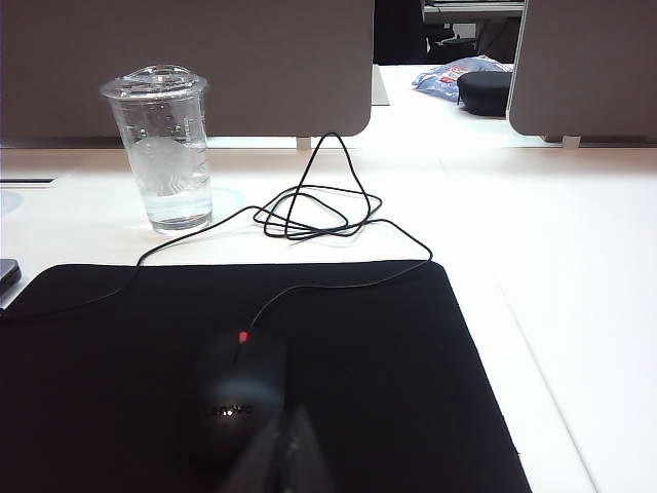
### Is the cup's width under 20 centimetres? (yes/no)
Yes

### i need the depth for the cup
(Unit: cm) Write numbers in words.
Forty-one centimetres

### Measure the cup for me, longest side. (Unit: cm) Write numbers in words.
Sixteen centimetres

